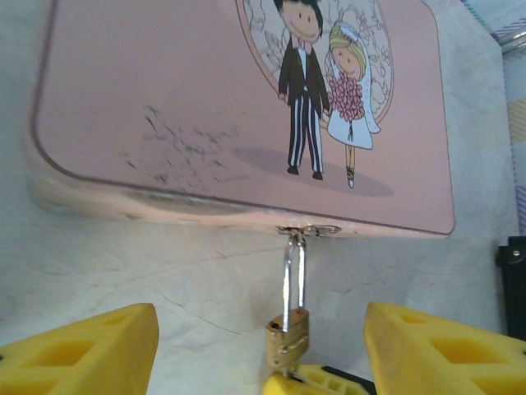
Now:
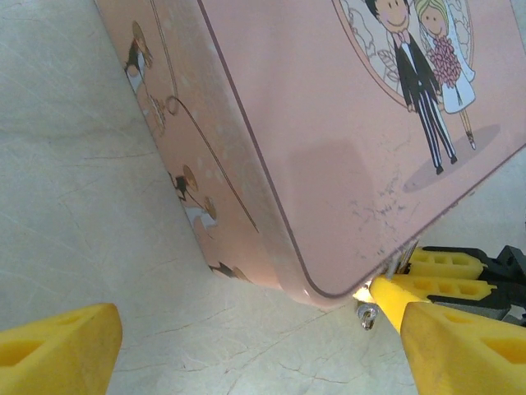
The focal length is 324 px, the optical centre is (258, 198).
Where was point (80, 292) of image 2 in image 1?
out of view
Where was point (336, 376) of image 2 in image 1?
[227, 324]
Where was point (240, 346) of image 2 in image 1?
[116, 263]
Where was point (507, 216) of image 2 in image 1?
hidden
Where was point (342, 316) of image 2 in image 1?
[242, 264]
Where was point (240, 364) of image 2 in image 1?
[112, 282]
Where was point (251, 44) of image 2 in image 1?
out of view
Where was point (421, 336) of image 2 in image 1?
on the gripper
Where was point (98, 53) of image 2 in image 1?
out of view
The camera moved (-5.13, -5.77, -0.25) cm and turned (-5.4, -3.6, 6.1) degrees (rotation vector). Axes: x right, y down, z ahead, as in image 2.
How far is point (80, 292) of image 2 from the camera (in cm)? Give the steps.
Match in image 1: out of view, so can't triangulate
Depth ≈ 14.3 cm
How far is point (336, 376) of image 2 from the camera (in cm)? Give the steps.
Match in image 1: (227, 324)
Lens distortion: small
Corrected for the turn = (227, 324) rotated by (5.4, 3.6, -6.1) degrees = (260, 291)
Disparity in y = 291 - 376 = -85 px
Pixels from centre = 291 - 198 = 93 px
Depth = (focal length · move down - pixels from centre · move ahead) / disparity = (324 · (-5.77) - 93 · (-0.25)) / (-85) = (-1869.48 - (-23.25)) / (-85) = -1846.23 / (-85) = 21.7 cm
